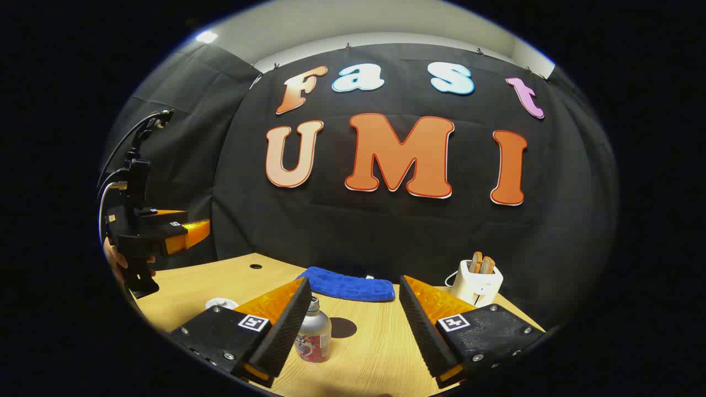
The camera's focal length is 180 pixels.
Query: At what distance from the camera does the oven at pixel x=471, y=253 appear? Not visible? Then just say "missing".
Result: missing
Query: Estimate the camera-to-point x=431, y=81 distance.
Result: 50.0 cm
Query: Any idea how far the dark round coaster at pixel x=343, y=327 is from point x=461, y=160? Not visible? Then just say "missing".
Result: 61.9 cm
